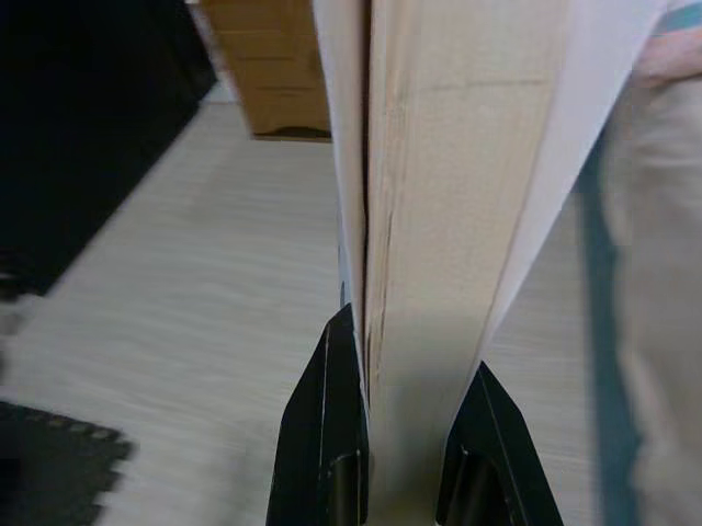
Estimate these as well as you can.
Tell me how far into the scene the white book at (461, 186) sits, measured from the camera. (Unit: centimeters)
Roughly 5.2 centimeters.

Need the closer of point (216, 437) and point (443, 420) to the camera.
Point (443, 420).

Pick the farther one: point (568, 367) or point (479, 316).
Point (568, 367).

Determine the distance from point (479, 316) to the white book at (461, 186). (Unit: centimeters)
Roughly 1.7 centimeters.

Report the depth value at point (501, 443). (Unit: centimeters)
Roughly 6.7 centimeters.

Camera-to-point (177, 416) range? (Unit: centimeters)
Roughly 88.5 centimeters.

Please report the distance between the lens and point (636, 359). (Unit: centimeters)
Roughly 58.4 centimeters.

